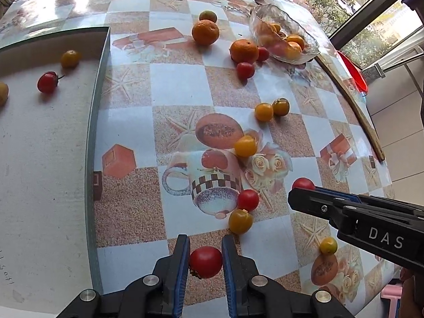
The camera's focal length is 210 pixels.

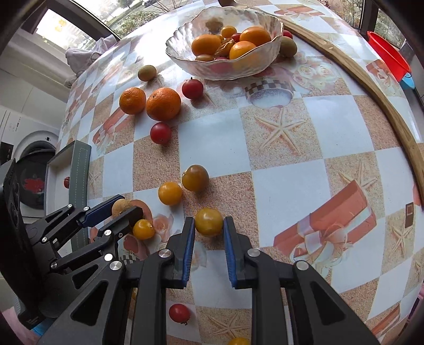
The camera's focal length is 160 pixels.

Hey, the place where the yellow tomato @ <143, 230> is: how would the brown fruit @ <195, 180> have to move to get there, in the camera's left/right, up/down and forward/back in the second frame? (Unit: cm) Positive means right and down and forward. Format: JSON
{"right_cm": -5.3, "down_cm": 4.9, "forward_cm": 1.6}
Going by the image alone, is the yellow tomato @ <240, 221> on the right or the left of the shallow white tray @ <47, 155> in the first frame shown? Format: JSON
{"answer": "right"}
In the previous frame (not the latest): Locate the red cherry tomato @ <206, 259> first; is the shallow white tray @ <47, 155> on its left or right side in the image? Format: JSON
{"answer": "left"}
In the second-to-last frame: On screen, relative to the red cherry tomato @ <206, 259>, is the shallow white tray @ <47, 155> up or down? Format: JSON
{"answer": "up"}
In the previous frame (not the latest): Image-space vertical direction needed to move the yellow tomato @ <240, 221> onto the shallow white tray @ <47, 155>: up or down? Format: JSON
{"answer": "up"}
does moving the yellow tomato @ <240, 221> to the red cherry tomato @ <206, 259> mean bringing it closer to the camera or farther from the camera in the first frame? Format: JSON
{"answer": "closer"}
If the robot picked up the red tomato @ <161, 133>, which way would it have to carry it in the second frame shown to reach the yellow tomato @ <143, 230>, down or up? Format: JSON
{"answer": "down"}
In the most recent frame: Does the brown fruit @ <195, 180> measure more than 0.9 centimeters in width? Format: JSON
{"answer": true}
